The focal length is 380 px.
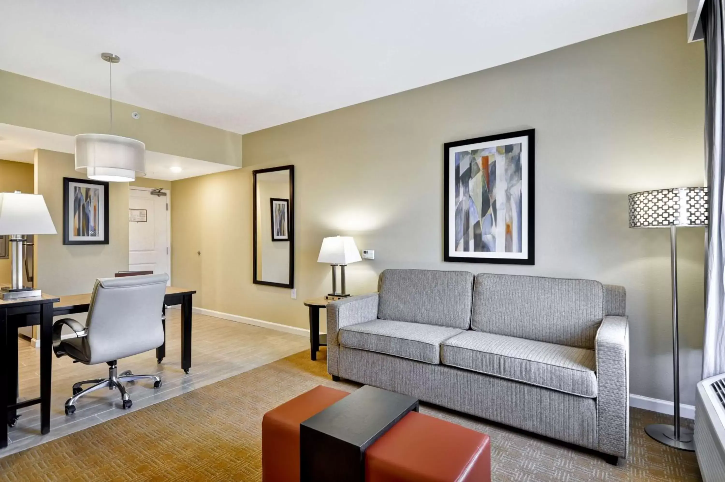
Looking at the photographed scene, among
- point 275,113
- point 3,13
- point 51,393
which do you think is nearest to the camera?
point 3,13

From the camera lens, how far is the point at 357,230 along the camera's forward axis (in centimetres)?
397

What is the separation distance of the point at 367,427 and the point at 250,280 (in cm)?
388

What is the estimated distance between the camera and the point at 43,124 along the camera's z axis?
3332mm

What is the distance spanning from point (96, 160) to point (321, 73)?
1.80 meters

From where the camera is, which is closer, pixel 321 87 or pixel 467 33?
pixel 467 33

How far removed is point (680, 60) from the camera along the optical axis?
2389 millimetres

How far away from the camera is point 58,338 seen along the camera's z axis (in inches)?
101

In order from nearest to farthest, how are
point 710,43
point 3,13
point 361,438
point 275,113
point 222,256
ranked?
point 361,438, point 710,43, point 3,13, point 275,113, point 222,256

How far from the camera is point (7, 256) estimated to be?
4.59 meters

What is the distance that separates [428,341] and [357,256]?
1376 mm

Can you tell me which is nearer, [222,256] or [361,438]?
[361,438]

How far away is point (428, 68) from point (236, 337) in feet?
11.3

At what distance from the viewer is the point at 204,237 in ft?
18.5

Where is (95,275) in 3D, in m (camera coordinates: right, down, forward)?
(-3.21, 0.41, 4.53)

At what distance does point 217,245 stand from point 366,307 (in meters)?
3.12

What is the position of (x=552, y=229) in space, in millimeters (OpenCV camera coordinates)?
(1431, -84, 2842)

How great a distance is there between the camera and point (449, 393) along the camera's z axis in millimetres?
2428

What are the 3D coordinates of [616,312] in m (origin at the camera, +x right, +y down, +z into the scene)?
(1.65, 0.46, 2.46)

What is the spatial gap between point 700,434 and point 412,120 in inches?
115

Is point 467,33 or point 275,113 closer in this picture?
point 467,33

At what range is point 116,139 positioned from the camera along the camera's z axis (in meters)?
2.62

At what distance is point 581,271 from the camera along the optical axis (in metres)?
2.73
